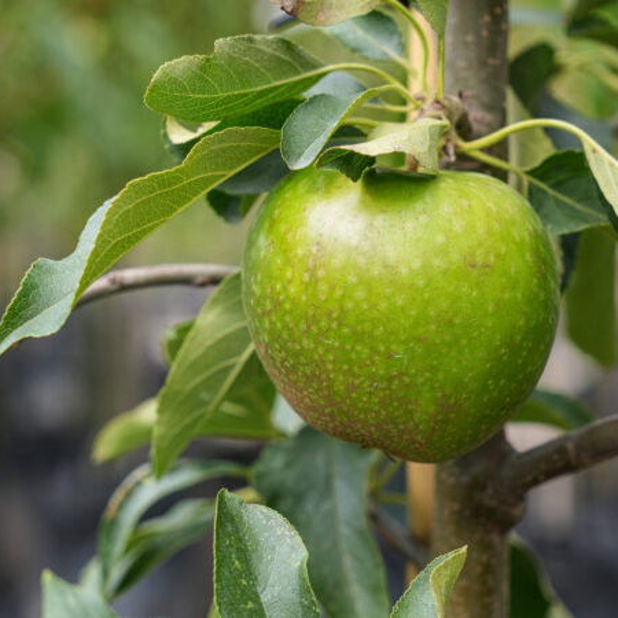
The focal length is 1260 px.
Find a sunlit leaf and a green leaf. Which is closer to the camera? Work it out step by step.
Sunlit leaf: pixel (234, 78), depth ~ 31.9 cm
Green leaf: pixel (213, 381), depth ~ 37.6 cm
Compare the depths: 31.9 < 37.6
Closer: sunlit leaf
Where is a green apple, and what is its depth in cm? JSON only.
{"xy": [400, 306], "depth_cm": 30.2}
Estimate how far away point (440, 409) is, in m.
0.312
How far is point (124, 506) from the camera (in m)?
0.478
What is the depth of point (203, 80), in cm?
31.4
